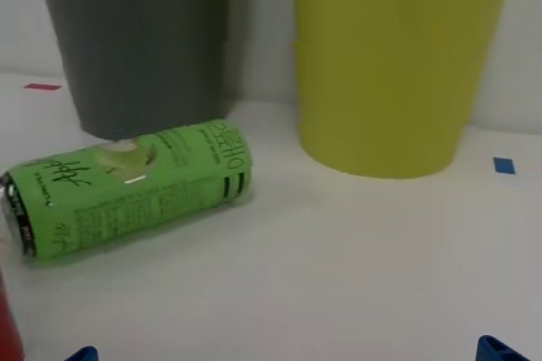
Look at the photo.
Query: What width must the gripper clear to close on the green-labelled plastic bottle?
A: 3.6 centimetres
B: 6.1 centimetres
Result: B: 6.1 centimetres
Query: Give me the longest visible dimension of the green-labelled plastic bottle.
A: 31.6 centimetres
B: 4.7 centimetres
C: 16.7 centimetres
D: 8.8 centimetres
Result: C: 16.7 centimetres
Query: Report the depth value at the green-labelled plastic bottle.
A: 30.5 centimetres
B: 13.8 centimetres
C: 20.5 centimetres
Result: A: 30.5 centimetres
